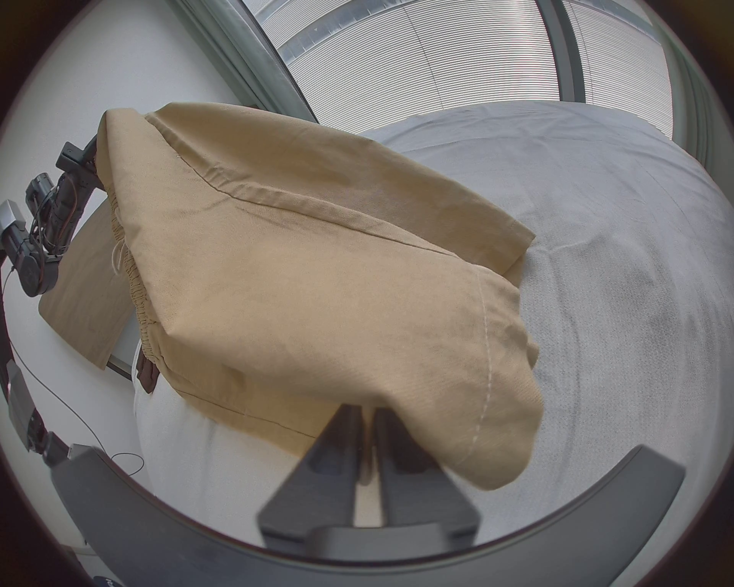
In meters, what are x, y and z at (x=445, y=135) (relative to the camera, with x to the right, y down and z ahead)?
(0.180, -0.359, 0.355)

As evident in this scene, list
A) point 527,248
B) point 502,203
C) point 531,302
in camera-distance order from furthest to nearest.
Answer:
1. point 502,203
2. point 527,248
3. point 531,302

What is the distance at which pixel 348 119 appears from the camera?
909 mm

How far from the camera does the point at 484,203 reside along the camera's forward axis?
12.2 centimetres

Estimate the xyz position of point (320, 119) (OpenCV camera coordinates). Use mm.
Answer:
(-274, -1047, 933)

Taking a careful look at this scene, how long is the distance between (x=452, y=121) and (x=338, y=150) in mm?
548

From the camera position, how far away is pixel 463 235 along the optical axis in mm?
133

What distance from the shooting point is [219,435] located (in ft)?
0.47

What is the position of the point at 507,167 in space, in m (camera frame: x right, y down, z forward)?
(0.183, -0.163, 0.195)

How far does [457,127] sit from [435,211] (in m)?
0.45

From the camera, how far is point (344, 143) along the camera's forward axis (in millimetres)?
146

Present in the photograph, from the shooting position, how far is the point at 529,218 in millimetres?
138

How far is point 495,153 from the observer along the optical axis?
0.753ft

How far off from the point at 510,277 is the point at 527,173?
0.562 ft

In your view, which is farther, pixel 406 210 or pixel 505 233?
pixel 406 210

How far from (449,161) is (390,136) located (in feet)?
1.33

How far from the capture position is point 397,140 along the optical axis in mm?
449

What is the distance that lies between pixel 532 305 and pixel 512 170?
0.653ft

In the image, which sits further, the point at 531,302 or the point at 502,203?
the point at 502,203

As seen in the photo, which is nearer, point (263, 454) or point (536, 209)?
point (263, 454)

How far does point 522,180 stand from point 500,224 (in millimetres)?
124

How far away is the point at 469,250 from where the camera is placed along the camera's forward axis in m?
0.13

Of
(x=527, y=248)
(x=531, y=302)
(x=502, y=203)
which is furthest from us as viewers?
(x=502, y=203)
